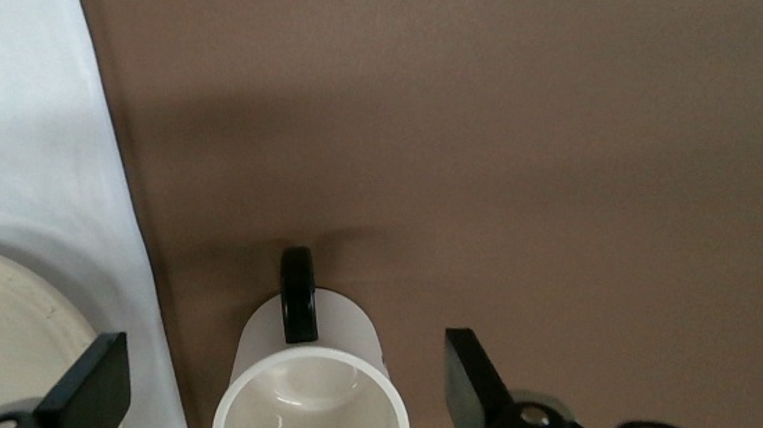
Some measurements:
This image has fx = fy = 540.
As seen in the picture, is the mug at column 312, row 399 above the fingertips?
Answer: No
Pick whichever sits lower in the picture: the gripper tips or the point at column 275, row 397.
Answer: The point at column 275, row 397
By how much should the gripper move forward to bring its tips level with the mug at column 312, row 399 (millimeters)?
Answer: Around 160mm
